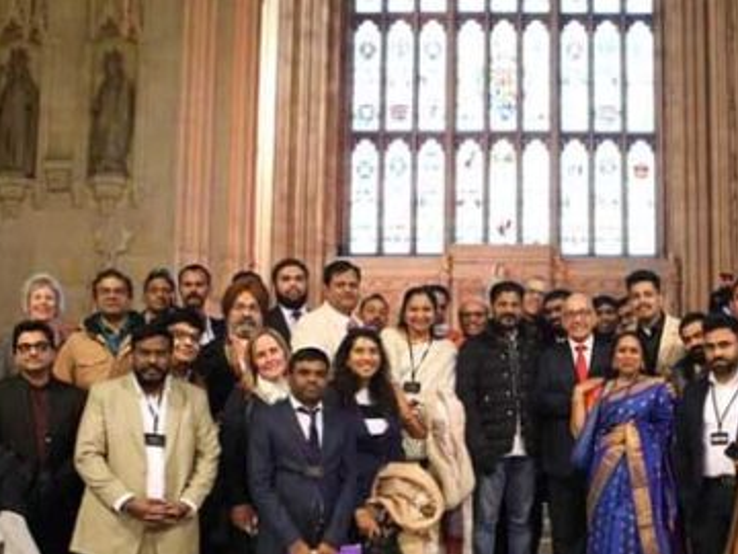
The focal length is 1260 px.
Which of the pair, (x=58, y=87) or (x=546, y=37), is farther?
(x=546, y=37)

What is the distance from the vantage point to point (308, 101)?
20.2 m

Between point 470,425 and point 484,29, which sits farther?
point 484,29

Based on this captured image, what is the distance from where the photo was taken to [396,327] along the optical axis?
7.26 meters

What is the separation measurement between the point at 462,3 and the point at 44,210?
7.94 metres

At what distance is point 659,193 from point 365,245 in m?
4.84

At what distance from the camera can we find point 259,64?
1810 centimetres

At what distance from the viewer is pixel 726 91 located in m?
18.8

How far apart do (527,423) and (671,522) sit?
3.41 feet

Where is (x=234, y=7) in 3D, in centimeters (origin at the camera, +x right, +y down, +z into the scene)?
(-180, -366, 1770)

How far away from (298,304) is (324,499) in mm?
1941

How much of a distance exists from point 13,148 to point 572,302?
39.9ft

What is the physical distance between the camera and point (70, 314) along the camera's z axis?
17443 mm

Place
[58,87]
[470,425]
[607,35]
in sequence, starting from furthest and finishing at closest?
1. [607,35]
2. [58,87]
3. [470,425]

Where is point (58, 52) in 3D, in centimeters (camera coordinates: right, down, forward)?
(-414, -300, 1769)

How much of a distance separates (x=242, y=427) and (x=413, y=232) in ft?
48.8

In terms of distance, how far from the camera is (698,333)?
21.5 feet

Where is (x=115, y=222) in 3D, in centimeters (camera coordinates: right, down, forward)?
(-332, -70, 1719)

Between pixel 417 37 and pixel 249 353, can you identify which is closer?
pixel 249 353

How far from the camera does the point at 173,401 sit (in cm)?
564

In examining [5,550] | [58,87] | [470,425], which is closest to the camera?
[5,550]

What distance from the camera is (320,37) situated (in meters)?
20.5

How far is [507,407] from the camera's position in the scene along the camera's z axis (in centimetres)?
688
